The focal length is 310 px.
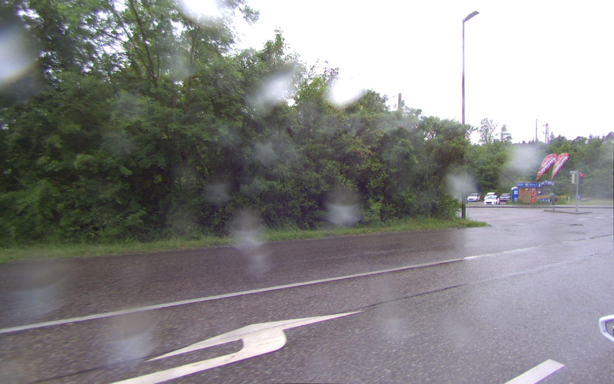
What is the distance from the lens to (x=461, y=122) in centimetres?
1563

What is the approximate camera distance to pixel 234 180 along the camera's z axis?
451 inches

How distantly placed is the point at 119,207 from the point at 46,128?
279cm

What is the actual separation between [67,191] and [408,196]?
40.7ft

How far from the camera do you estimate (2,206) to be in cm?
972

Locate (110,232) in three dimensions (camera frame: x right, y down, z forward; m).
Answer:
(-5.32, 0.98, 8.44)

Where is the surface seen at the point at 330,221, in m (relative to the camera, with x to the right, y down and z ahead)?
(0.86, 1.03, 12.58)

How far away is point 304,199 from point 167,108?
5.26 metres

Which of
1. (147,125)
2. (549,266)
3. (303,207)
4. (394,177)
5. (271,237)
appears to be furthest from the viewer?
(394,177)

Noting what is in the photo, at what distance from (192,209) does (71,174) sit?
11.9ft

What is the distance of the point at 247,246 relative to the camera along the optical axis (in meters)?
9.10

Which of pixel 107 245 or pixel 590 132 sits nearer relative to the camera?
pixel 107 245

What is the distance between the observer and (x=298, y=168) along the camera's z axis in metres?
14.2

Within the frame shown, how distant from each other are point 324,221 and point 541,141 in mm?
74088

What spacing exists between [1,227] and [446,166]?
53.4ft

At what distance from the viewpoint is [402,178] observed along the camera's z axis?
14.9m

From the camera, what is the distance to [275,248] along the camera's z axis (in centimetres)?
1130

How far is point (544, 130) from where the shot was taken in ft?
258

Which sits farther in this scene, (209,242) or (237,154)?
(237,154)

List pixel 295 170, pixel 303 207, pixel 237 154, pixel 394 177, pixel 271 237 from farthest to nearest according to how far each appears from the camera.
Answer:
pixel 394 177
pixel 295 170
pixel 303 207
pixel 237 154
pixel 271 237

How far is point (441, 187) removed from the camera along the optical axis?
1577cm

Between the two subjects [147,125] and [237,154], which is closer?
[147,125]

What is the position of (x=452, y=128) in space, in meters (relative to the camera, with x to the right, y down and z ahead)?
(6.92, -3.07, 15.25)
